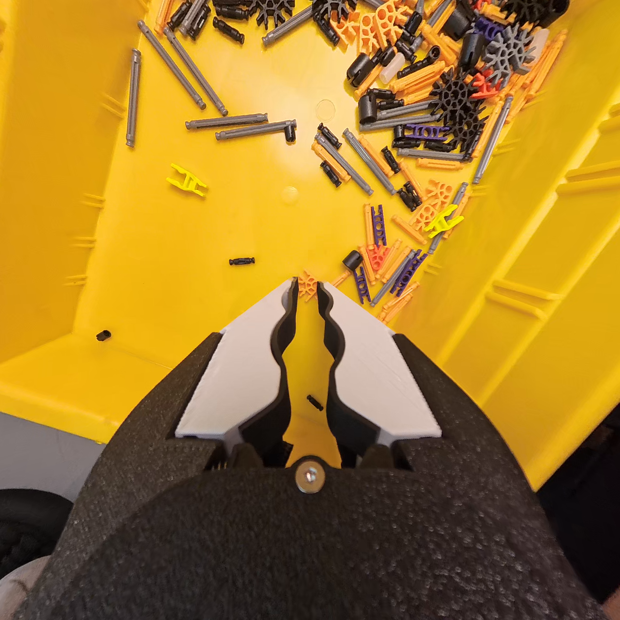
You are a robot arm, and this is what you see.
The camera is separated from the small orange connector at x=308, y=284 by 15.9 cm.
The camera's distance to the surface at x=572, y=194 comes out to 9.7 cm.
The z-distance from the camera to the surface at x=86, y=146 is 12.2 cm.
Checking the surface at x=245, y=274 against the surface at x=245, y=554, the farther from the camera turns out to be the surface at x=245, y=274.
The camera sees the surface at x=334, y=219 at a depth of 14.8 cm.
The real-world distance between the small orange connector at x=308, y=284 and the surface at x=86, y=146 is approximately 12.6 cm.
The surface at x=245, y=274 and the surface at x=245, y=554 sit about 13.3 cm from each other.
